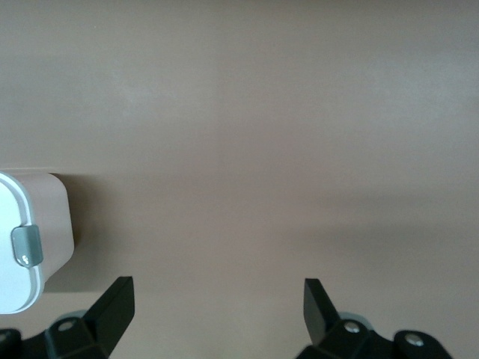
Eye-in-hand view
### You're trying to reach the lid located at (20, 246). Move left or right? Answer in JSON.
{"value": "left"}

### How far away along the pointing direction is the lid located at (20, 246) from the gripper fingertips? Report lengths in millimeters. Answer in JSON.
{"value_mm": 271}

